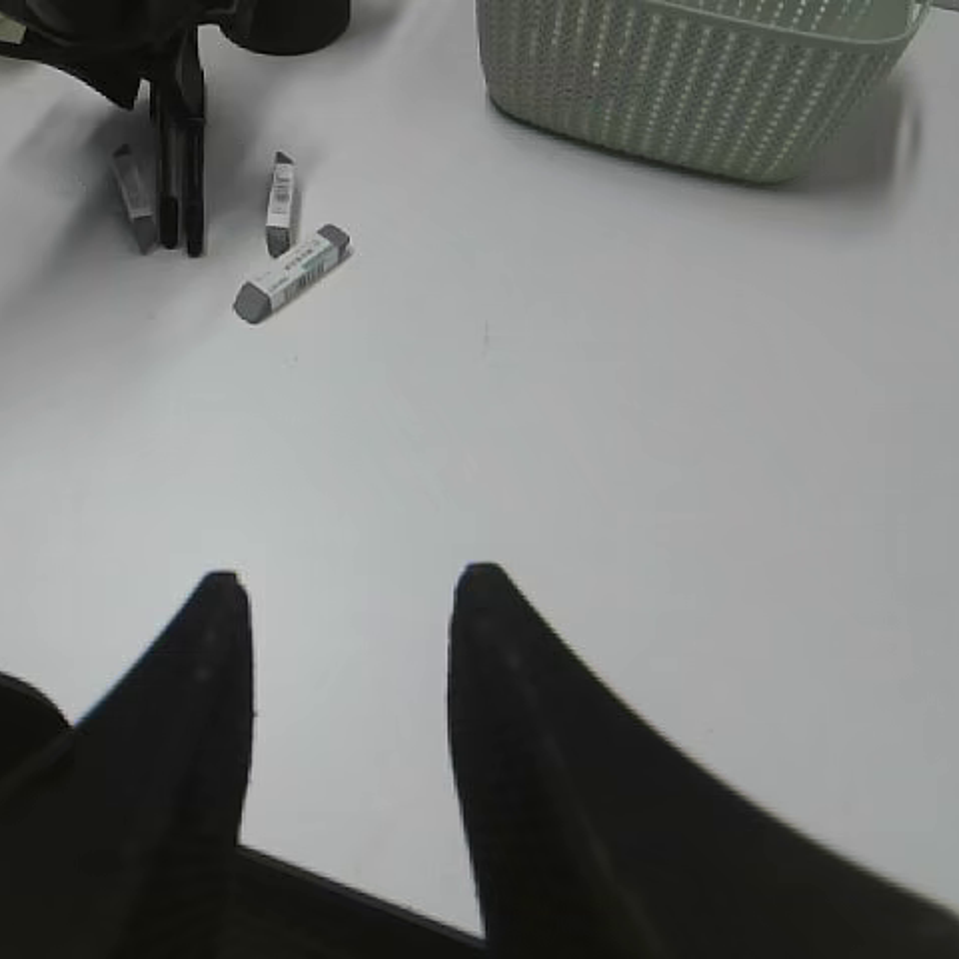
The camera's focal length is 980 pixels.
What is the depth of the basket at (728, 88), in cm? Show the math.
Real size ≈ 17.3 cm
Edge pixels: (490, 90), (870, 90)
Apparent size = 870 − 490 = 380 px
Distance from the camera = focal length × real size / apparent size = 980 × 17.3 / 380 = 44.6 cm
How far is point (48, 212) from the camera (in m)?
0.466
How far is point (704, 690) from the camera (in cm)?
33.9
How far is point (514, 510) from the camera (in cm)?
37.8
